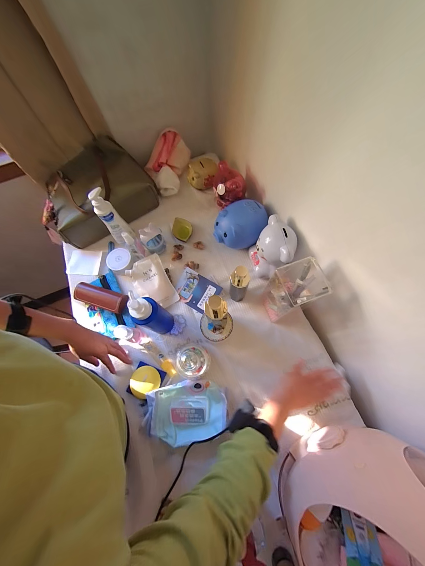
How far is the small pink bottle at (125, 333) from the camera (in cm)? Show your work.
Endpoints: (113, 330), (142, 337)
Actual size ≈ 7.7 cm
Size in the image = sqrt((142 - 113)^2 + (337 - 330)^2) = 30 px
Focal length ≈ 210 px
Depth = focal length * actual size / size in the image = 210 * 7.7 / 30 = 53.9 cm
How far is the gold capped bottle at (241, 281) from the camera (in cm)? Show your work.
Endpoints: (244, 266), (233, 300)
Actual size ≈ 9.5 cm
Size in the image = sqrt((244 - 233)^2 + (300 - 266)^2) = 36 px
Depth = focal length * actual size / size in the image = 210 * 9.5 / 36 = 55.4 cm
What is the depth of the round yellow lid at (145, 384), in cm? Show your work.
Endpoints: (145, 365), (145, 399)
Actual size ≈ 9.0 cm
Size in the image = 399 - 365 = 34 px
Depth = focal length * actual size / size in the image = 210 * 9.0 / 34 = 55.6 cm
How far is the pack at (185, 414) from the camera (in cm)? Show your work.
Endpoints: (143, 420), (228, 420)
Actual size ≈ 20.5 cm
Size in the image = 228 - 143 = 85 px
Depth = focal length * actual size / size in the image = 210 * 20.5 / 85 = 50.6 cm
